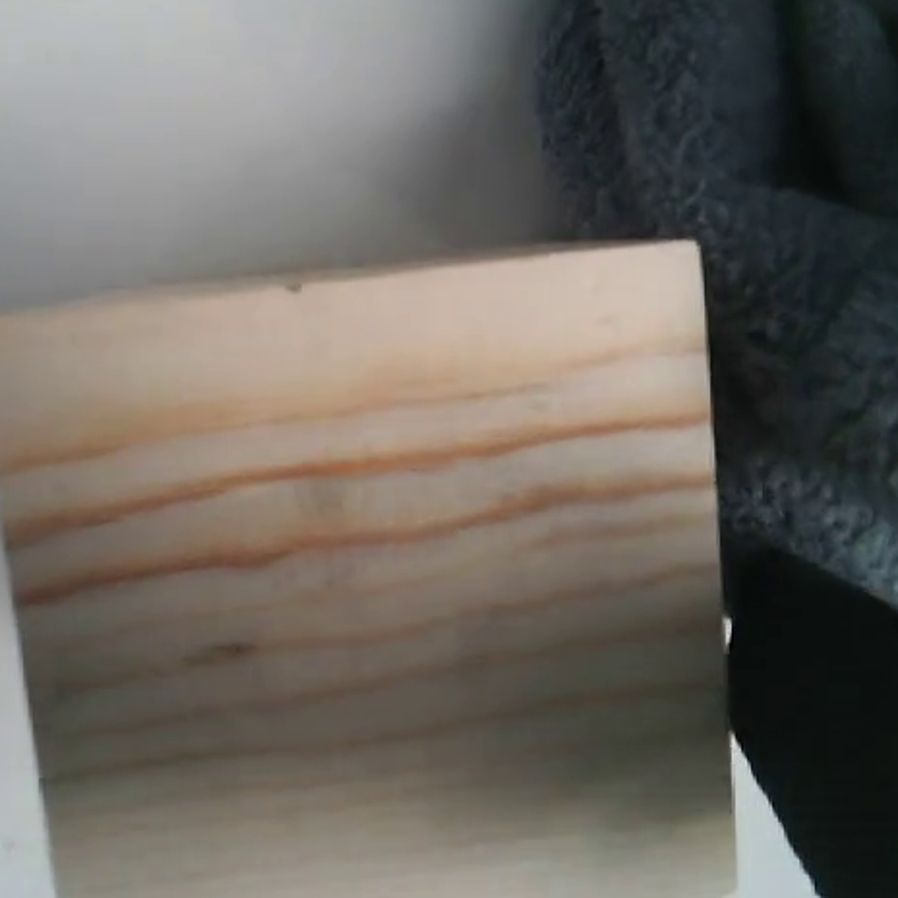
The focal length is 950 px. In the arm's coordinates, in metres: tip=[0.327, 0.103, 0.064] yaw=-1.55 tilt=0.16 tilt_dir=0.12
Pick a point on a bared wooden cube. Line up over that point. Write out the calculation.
Bared wooden cube: at (351, 556)
Spot straight below the gripper: (343, 665)
Offset right in the image ≈ 0.000 m
Offset up in the image ≈ 0.020 m
Image right, in the arm's axes = (cos(yaw), sin(yaw)) = (cos(-1.55), sin(-1.55)) = (0.021, -1.000)
Image up, in the arm's axes = (-sin(yaw), cos(yaw)) = (1.000, 0.021)
Move = offset right * image right + offset up * image up = 0.000 * (0.021, -1.000) + 0.020 * (1.000, 0.021) = (0.020, 0.000) m
Goal = tip + move = (0.327, 0.103) + (0.020, 0.000) = (0.347, 0.103) m
Length of the move = sqrt(0.020^2 + 0.000^2) = 0.02000 m
Lined up before moving (within 0.02 m)? 0.02000 >= 0.02, so no
